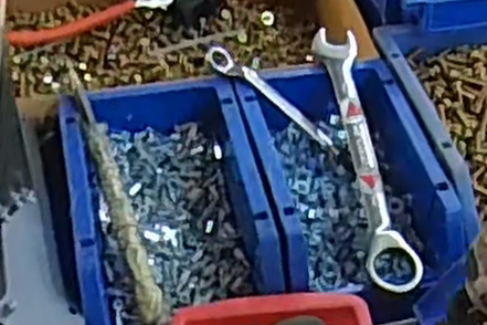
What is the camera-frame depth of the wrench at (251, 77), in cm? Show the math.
Edge pixels: (207, 50), (334, 143)
Physical size across the view ≈ 9.8 cm
Apparent size = √((334 - 207)² + (143 - 50)²) = 157 px
Focal length ≈ 840 px
Distance = focal length × physical size / apparent size = 840 × 9.8 / 157 = 52.4 cm
